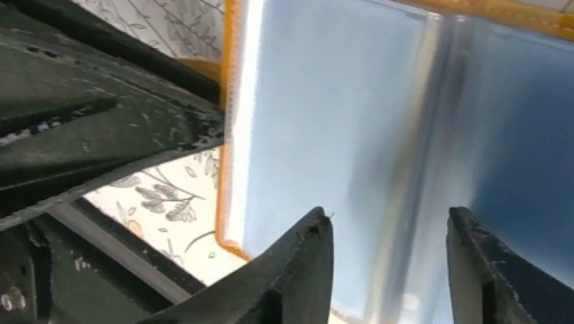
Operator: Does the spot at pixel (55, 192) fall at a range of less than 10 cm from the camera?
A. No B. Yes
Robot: A. No
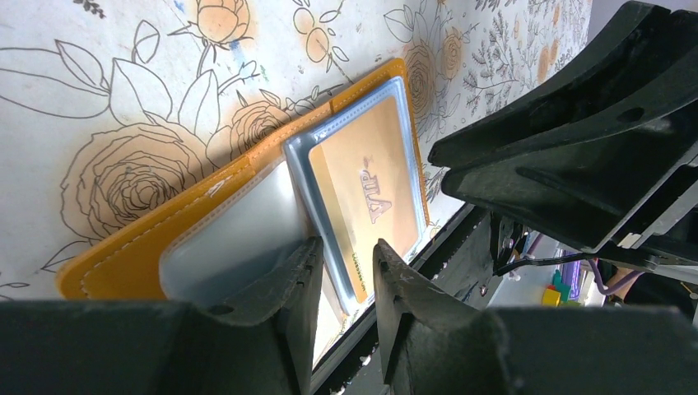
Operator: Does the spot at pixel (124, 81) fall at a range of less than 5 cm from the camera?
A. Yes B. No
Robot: B. No
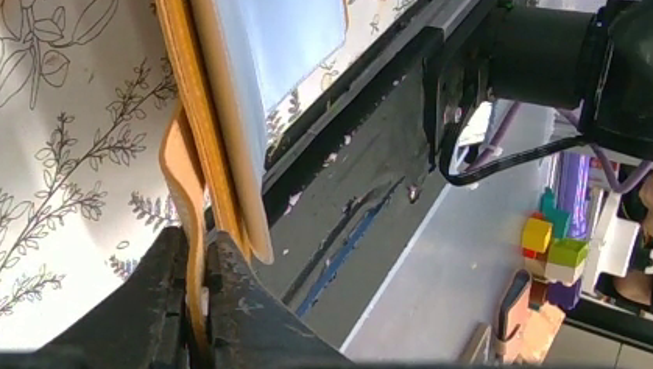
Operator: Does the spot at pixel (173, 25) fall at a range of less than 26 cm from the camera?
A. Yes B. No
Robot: A. Yes
